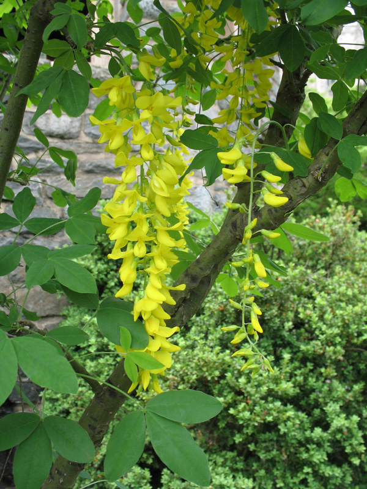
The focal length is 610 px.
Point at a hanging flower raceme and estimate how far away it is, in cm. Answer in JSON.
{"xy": [147, 206], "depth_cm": 53.0}
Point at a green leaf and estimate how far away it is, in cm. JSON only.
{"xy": [185, 406], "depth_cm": 47.1}
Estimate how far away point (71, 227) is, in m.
0.549
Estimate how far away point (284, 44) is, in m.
0.540
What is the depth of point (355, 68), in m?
0.497
